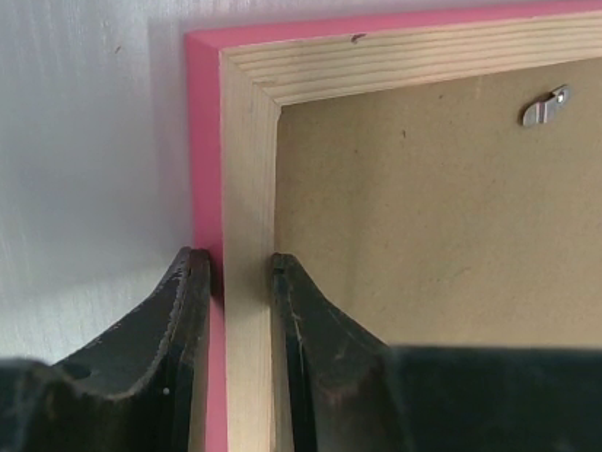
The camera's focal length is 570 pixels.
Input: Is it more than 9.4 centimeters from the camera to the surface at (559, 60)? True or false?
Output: true
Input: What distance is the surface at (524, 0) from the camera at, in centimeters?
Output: 17.1 centimeters
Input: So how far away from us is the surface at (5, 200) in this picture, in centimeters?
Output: 11.8 centimeters
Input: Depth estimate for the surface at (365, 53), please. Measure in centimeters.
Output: 12.9 centimeters
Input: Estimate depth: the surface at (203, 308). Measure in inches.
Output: 4.2 inches
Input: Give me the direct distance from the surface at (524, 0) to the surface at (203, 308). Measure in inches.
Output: 5.3 inches
